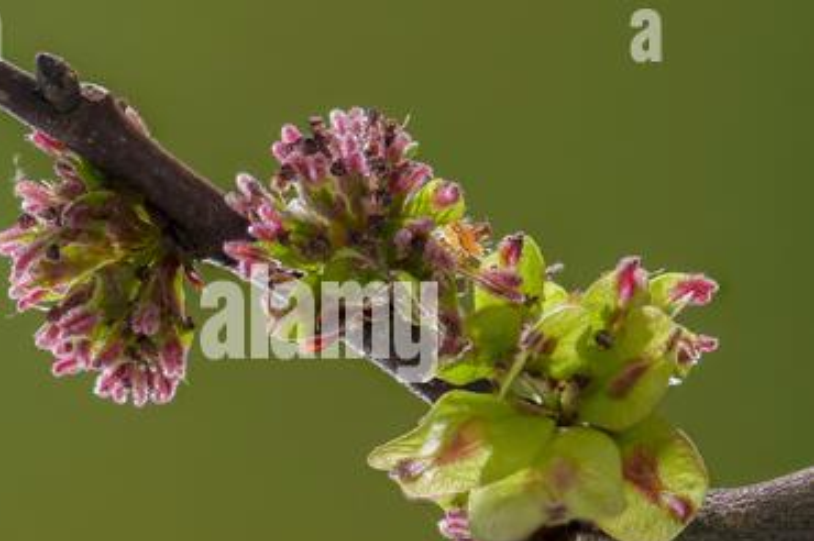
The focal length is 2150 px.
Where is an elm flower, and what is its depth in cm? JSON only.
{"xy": [97, 280], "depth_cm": 11.5}
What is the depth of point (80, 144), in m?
0.114
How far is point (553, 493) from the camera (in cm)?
10.2
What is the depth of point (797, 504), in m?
0.105
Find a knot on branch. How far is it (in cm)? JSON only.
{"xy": [58, 82], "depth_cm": 11.2}
